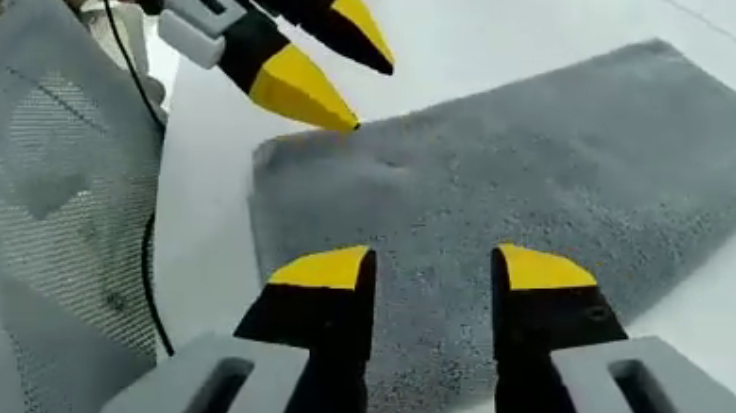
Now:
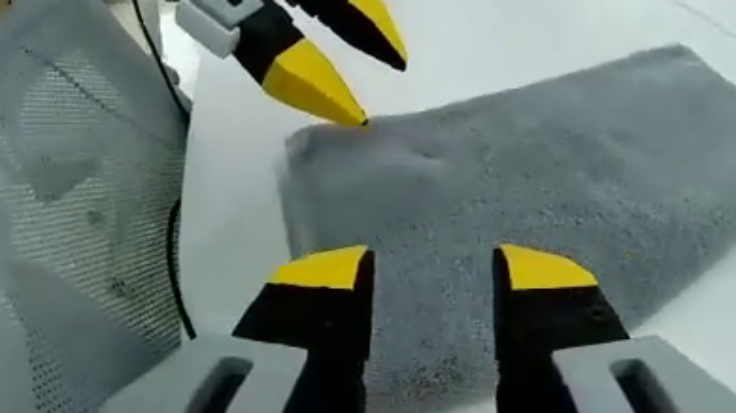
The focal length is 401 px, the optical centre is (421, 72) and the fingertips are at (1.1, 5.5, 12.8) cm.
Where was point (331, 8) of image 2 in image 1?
[314, 15]
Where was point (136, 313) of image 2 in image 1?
[120, 326]
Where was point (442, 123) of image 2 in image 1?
[408, 130]
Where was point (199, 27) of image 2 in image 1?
[182, 38]
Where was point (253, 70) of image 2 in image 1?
[239, 79]
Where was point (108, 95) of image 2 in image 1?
[89, 110]
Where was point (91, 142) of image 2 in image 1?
[79, 157]
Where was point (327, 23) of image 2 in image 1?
[310, 31]
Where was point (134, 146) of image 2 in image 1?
[122, 159]
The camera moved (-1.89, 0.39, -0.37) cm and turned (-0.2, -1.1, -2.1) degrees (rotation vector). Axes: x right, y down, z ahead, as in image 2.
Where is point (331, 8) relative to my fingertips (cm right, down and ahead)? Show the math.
Same point in image 1: (314, 15)
Lens distortion: too large to triangulate
Estimated depth ≈ 20.6 cm
Right of the camera ≈ -4.8 cm
Down from the camera ≈ -3.4 cm
Offset = (right, down, depth) - fingertips = (-4.8, -3.4, 20.6) - (1.1, 5.5, 12.8) = (-5.9, -8.9, 7.8) cm
Would closing now pinch that exact spot? no
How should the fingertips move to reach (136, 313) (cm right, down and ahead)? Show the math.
Same point in image 1: (120, 326)
Lens distortion: too large to triangulate
Estimated depth ≈ 14.2 cm
Right of the camera ≈ -15.1 cm
Down from the camera ≈ 12.9 cm
Offset = (right, down, depth) - fingertips = (-15.1, 12.9, 14.2) - (1.1, 5.5, 12.8) = (-16.2, 7.4, 1.4) cm
Would closing now pinch that exact spot? no
